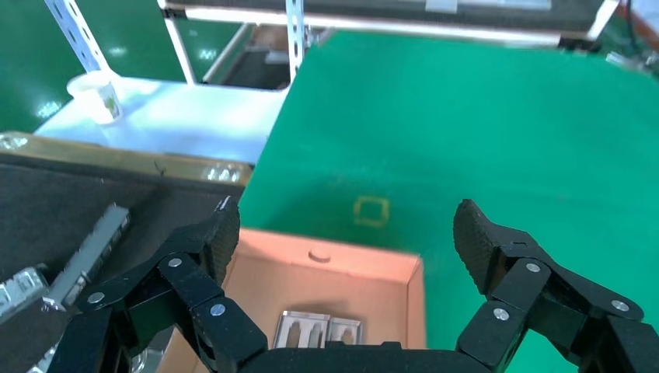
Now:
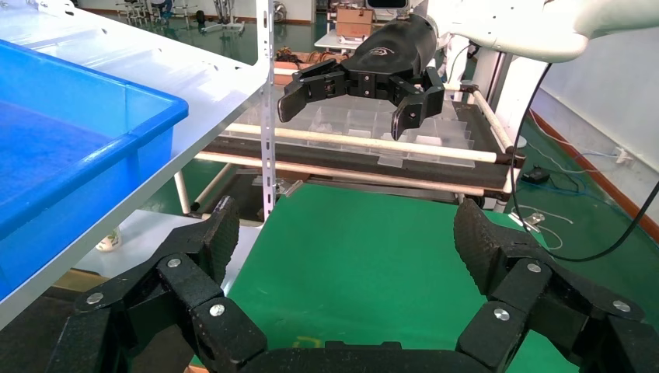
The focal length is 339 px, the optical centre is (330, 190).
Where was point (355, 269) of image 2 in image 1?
[419, 120]
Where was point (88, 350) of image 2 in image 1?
on the gripper
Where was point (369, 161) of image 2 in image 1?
[414, 7]
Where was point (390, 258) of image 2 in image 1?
[461, 107]
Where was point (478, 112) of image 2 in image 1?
out of view
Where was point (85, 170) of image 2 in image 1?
out of view
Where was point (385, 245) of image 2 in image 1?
[452, 93]
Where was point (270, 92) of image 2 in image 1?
out of view
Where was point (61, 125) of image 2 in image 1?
out of view
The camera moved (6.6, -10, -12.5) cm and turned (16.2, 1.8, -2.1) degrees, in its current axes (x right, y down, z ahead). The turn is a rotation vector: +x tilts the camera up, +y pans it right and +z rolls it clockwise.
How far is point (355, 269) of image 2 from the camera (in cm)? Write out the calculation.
Same point in image 1: (419, 120)
Lens distortion: small
Corrected for the turn = (419, 120) rotated by (-16.2, -1.8, 2.1) degrees = (407, 220)
Disparity in x = 407 − 355 = 52 px
Pixels from centre = 407 − 330 = 77 px
Depth = (focal length × move right − pixels from centre × move ahead) ÷ disparity = (339 × 6.6 − 77 × (-12.5)) ÷ 52 = (2237.4 − (-962.5)) ÷ 52 = 3199.9 ÷ 52 = 61.5 cm
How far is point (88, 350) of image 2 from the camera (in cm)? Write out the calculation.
Same point in image 1: it moves with the camera, so can't triangulate
Depth by eye ≈ 7.7 cm
